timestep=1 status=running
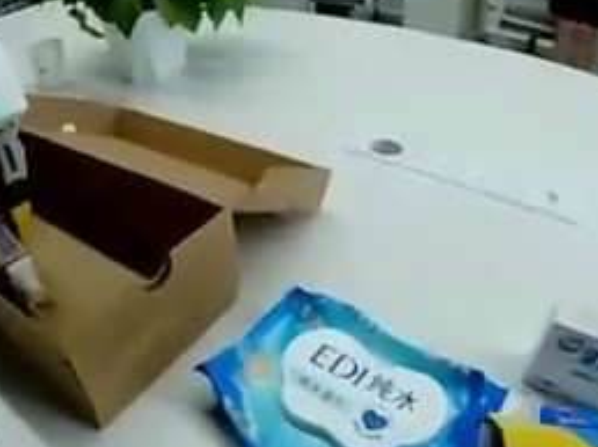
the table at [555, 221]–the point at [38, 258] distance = 527 mm
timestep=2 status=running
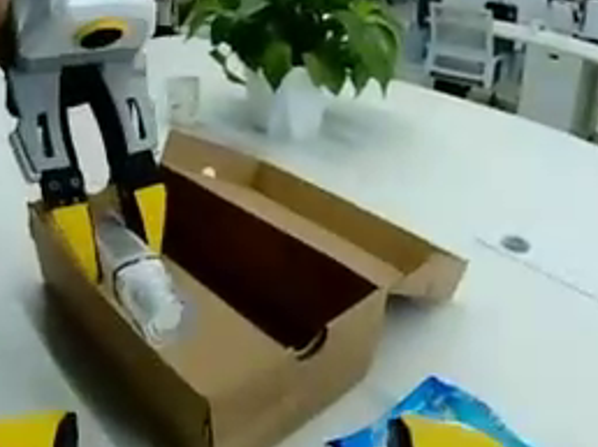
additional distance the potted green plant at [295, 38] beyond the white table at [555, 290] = 229 mm
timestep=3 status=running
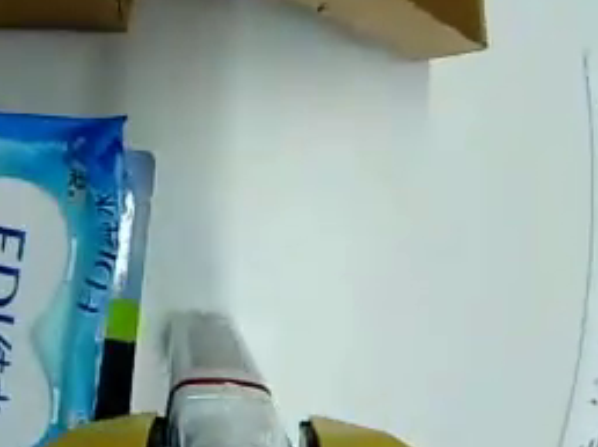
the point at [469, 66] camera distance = 244 mm
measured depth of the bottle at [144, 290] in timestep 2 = 230 mm
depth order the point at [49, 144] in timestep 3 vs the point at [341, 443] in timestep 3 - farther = the point at [49, 144] in timestep 3
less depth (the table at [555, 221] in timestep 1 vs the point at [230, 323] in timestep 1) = the point at [230, 323] in timestep 1
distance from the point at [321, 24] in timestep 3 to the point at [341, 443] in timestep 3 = 189 mm
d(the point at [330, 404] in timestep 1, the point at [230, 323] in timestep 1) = 122 mm
